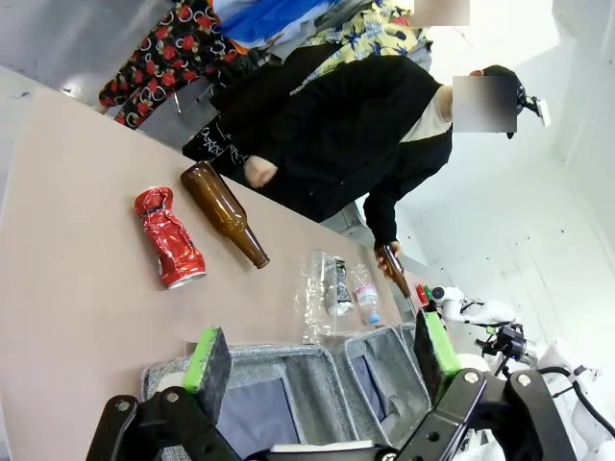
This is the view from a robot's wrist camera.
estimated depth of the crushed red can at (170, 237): 40.1 centimeters
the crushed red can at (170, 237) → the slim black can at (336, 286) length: 44.7 centimeters
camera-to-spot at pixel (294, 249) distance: 74.3 centimeters
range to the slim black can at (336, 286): 76.7 centimeters
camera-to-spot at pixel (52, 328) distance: 25.0 centimeters
